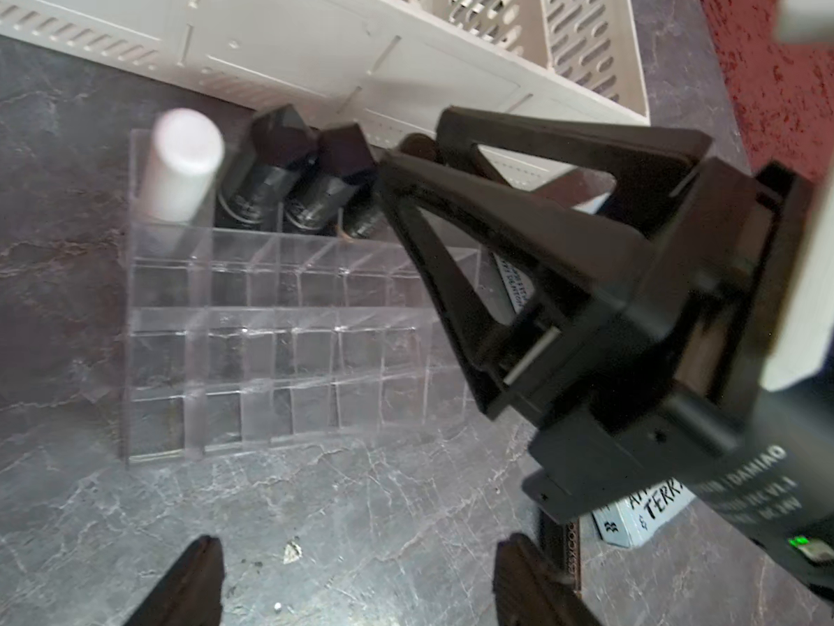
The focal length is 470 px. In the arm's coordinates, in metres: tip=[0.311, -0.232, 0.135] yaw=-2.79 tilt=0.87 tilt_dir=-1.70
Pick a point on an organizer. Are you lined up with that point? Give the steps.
Organizer: pixel (274, 341)
Where the gripper would land, going straight down: (216, 494)
Error right in the image ≈ 0.021 m
Error up in the image ≈ 0.062 m
Image right, in the arm's axes = (cos(yaw), sin(yaw)) = (cos(-2.79), sin(-2.79)) = (-0.939, -0.344)
Image up, in the arm's axes = (-sin(yaw), cos(yaw)) = (0.344, -0.939)
Move = error right × image right + error up × image up = 0.021 × (-0.939, -0.344) + 0.062 × (0.344, -0.939) = (0.002, -0.065) m
Target = tip + move = (0.311, -0.232) + (0.002, -0.065) = (0.313, -0.297) m
Length of the move = √(0.002² + (-0.065)²) = 0.065 m
Lined up (within 0.02 m)? 0.065 ≥ 0.02, so no
